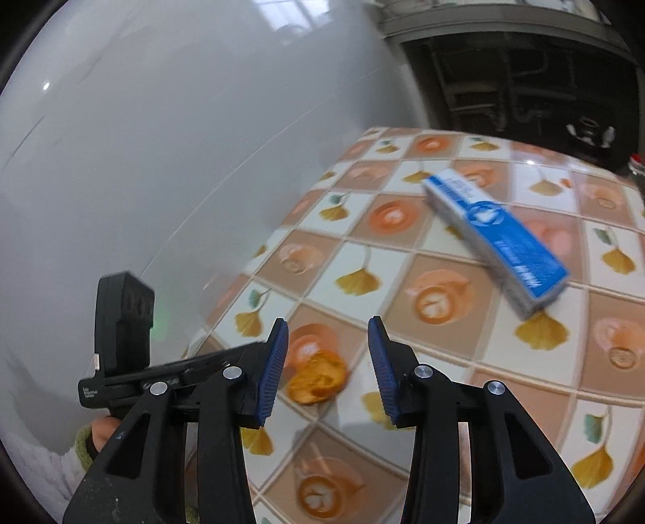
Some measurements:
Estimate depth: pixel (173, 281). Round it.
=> 31 cm
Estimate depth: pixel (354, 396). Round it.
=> 18 cm
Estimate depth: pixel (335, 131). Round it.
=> 53 cm
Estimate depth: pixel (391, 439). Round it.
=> 14 cm
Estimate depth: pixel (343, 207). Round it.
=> 35 cm
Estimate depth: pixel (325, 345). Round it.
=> 22 cm
